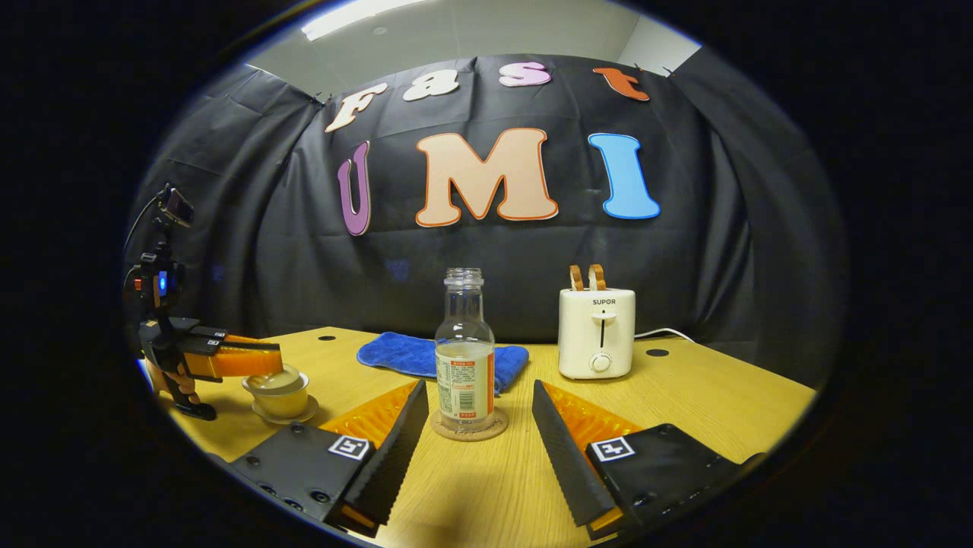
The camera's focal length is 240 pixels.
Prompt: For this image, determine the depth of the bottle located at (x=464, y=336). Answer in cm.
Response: 22.5 cm

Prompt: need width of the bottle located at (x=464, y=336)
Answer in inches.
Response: 2.2 in

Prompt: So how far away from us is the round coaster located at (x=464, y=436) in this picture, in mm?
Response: 214 mm

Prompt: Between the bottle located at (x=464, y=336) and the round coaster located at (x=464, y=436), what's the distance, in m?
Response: 0.134 m

